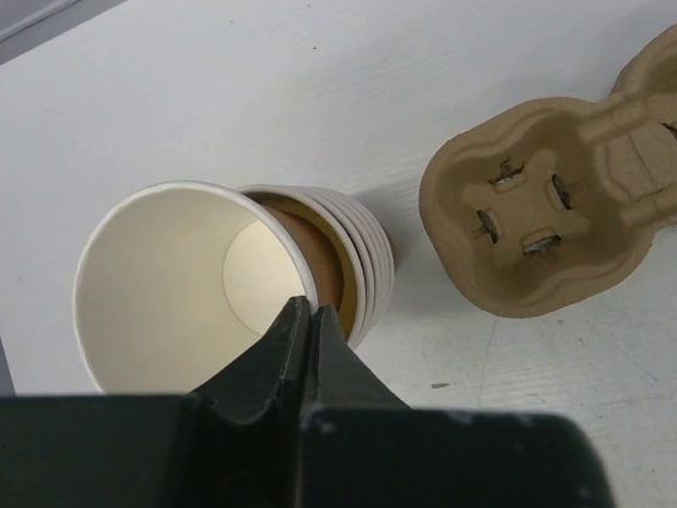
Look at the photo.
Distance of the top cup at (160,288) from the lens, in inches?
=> about 6.9 inches
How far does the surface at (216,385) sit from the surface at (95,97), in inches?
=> about 15.9 inches
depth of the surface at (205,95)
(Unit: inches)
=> about 14.8 inches
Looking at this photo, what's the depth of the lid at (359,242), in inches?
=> lid not found
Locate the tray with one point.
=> (575,190)
